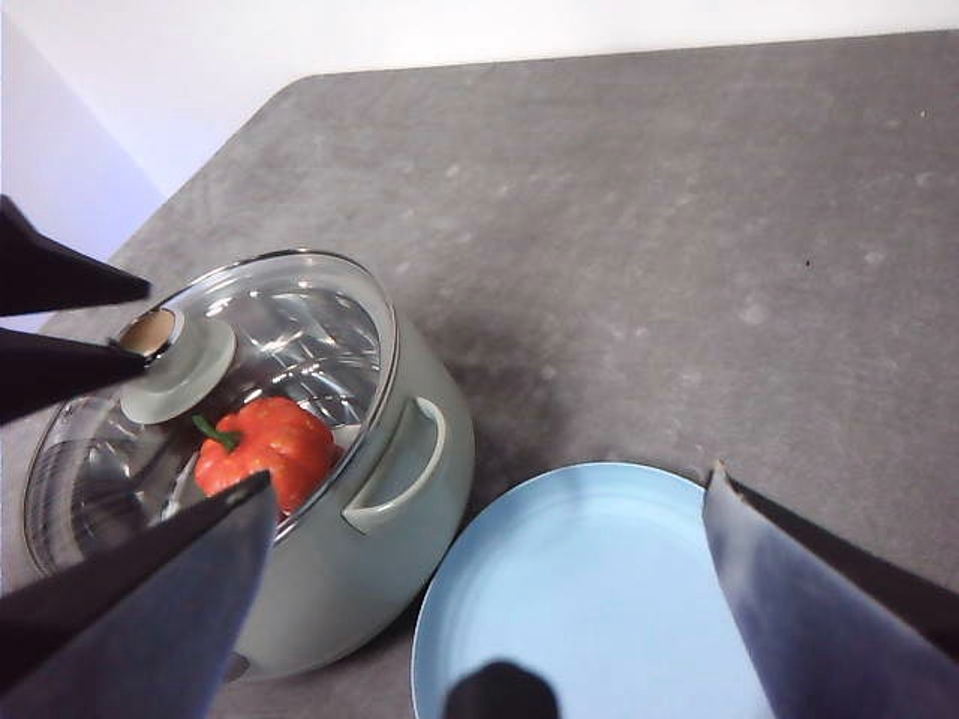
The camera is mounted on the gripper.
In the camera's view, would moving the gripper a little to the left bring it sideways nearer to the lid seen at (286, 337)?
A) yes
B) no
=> A
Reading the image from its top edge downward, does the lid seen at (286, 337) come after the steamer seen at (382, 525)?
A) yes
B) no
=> B
